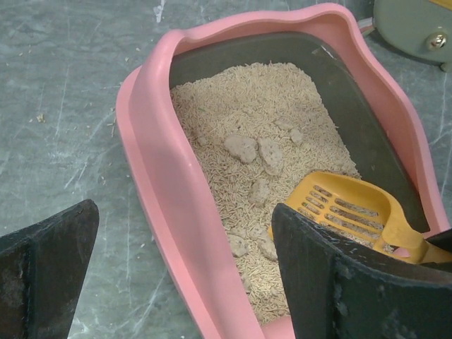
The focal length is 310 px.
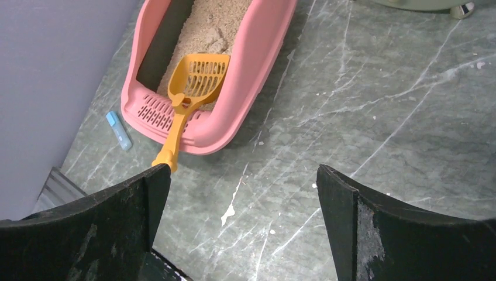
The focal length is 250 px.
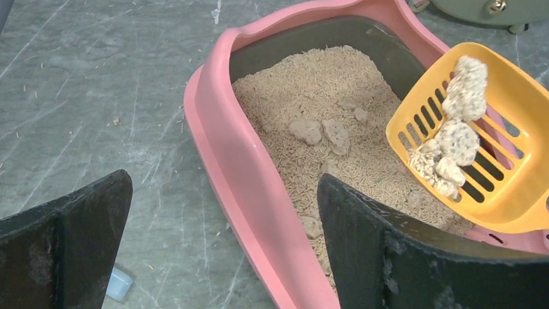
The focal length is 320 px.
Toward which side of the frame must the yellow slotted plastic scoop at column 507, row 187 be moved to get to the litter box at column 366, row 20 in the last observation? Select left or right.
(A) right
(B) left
B
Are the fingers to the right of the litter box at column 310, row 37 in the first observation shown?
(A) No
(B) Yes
A
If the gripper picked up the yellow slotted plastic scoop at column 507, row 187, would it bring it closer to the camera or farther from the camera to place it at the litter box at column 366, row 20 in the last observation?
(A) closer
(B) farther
B
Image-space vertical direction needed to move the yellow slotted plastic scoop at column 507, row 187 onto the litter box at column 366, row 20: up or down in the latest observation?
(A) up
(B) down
A
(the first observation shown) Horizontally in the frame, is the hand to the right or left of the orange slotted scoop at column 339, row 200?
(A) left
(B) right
A
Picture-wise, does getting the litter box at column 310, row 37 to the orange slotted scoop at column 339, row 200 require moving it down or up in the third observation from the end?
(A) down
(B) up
A
